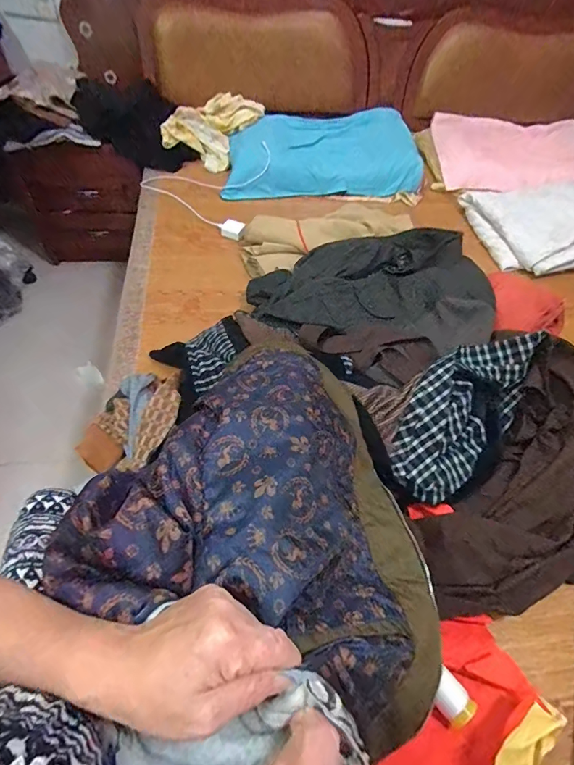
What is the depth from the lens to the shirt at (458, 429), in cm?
67.9
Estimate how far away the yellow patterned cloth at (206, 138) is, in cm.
135.8
